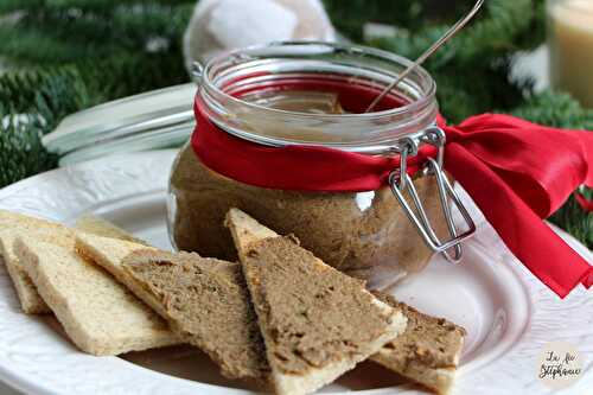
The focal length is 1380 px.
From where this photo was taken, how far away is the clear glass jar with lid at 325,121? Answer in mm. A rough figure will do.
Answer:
About 497 millimetres.
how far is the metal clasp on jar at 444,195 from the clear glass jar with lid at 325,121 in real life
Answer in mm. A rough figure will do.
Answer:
Approximately 53 millimetres.
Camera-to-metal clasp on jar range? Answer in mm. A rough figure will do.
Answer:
508 millimetres from the camera.
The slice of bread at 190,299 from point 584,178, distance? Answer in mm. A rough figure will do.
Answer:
168 millimetres
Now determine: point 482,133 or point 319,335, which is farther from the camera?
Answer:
I think point 482,133.
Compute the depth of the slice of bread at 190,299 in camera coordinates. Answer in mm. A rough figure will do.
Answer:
It's roughly 482 millimetres from the lens.
